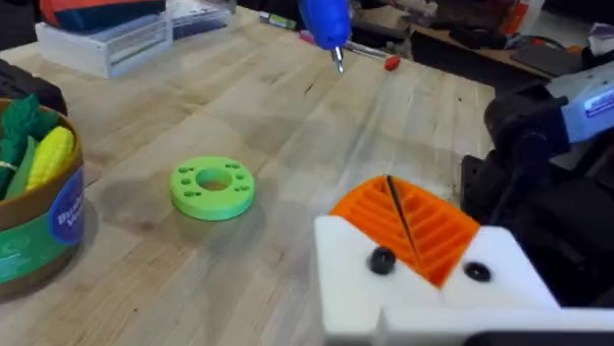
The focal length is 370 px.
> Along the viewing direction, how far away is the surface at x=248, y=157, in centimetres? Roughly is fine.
Roughly 47 cm from the viewpoint.
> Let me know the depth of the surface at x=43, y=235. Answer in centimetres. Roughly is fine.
Estimated at 25 cm.
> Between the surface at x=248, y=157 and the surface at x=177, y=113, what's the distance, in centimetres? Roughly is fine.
Roughly 13 cm in a straight line.
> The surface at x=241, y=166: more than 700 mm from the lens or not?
No.
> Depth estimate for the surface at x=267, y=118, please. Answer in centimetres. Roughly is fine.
About 55 cm from the camera.
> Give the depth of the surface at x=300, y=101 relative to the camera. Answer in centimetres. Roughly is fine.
Close to 62 cm.
